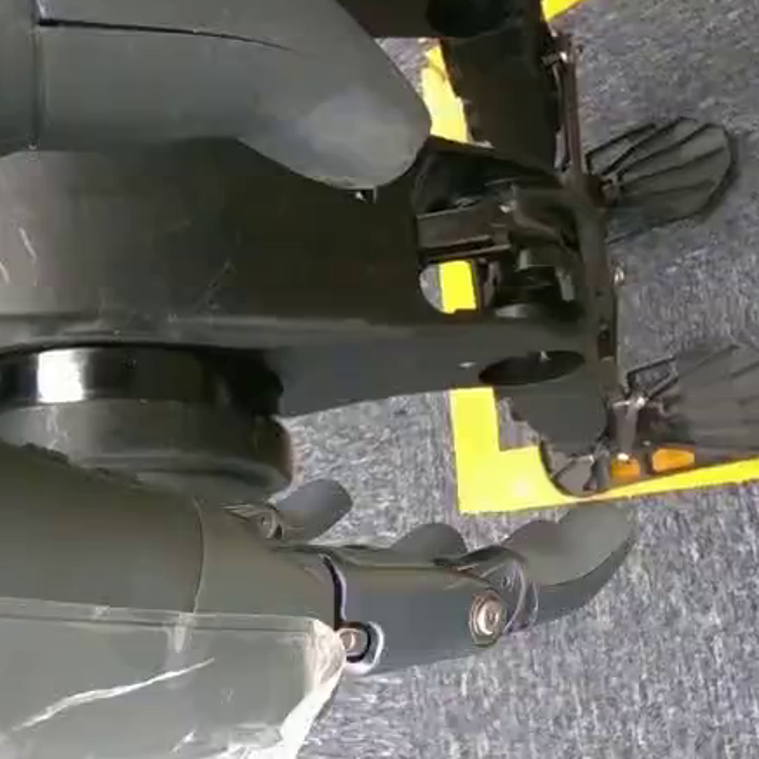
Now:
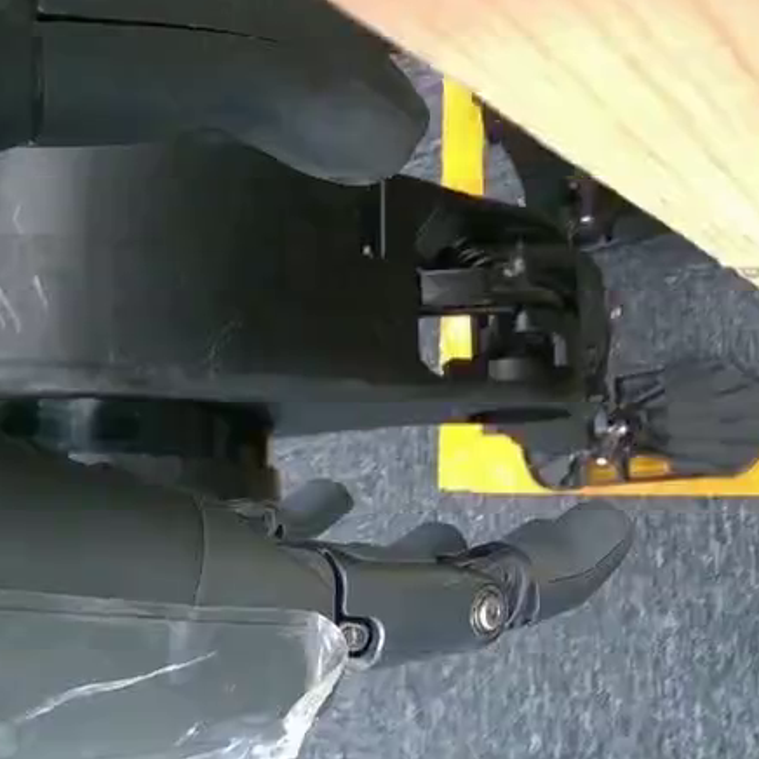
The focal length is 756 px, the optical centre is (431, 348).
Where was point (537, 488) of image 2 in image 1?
[560, 497]
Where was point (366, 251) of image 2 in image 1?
[358, 196]
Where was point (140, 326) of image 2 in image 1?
[131, 272]
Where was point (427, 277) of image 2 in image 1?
[423, 220]
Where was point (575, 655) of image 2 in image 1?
[619, 668]
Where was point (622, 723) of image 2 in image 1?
[678, 733]
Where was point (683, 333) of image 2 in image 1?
[689, 321]
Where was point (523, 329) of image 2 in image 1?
[525, 268]
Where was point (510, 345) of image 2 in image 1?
[514, 292]
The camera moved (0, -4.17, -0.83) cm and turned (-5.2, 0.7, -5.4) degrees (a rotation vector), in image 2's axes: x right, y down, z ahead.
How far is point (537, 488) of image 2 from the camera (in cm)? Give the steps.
Match in image 1: (560, 497)
Lens distortion: small
With the camera's turn undone = (560, 497) rotated by (5.2, -0.7, 5.4) degrees = (538, 437)
Disparity in y = 437 - 488 = -51 px
Pixels from centre = 437 - 348 = 89 px
Depth = (focal length * move down - pixels from centre * move ahead) / disparity = (756 * (-4.17) - 89 * (-0.83)) / (-51) = (-3152.52 - (-73.87)) / (-51) = -3078.65 / (-51) = 60.4 cm
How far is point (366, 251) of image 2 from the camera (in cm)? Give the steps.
Match in image 1: (358, 196)
Lens distortion: small
With the camera's turn undone = (358, 196) rotated by (5.2, -0.7, 5.4) degrees = (365, 116)
Disparity in y = 116 - 251 = -135 px
Pixels from centre = 116 - 348 = -232 px
Depth = (focal length * move down - pixels from centre * move ahead) / disparity = (756 * (-4.17) - (-232) * (-0.83)) / (-135) = (-3152.52 - 192.56) / (-135) = -3345.08 / (-135) = 24.8 cm
